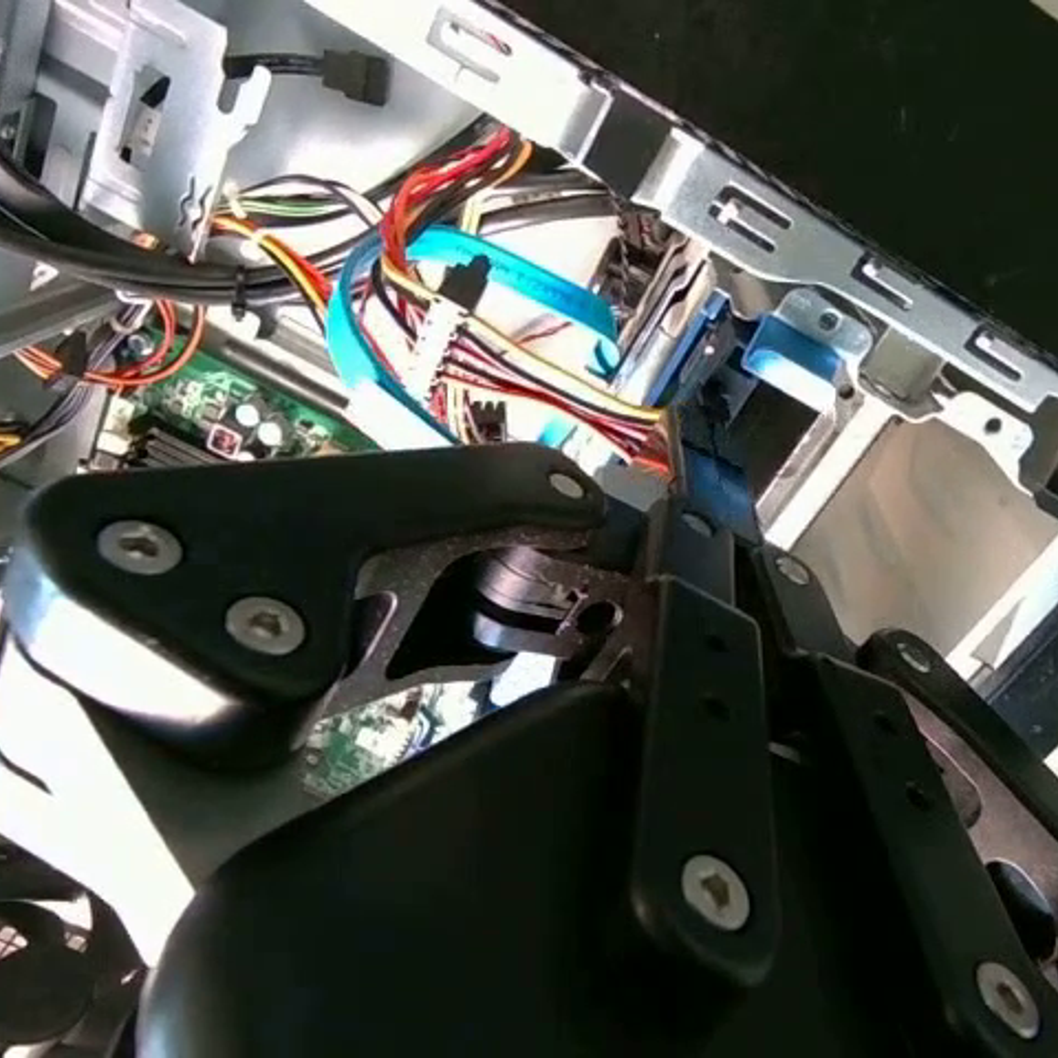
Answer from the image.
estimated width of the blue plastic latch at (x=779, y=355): 0.010 m
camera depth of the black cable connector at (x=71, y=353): 0.269 m
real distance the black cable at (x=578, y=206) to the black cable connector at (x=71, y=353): 0.169 m
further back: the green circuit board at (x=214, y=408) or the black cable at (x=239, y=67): the green circuit board
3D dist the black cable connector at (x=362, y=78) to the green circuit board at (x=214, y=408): 0.126 m
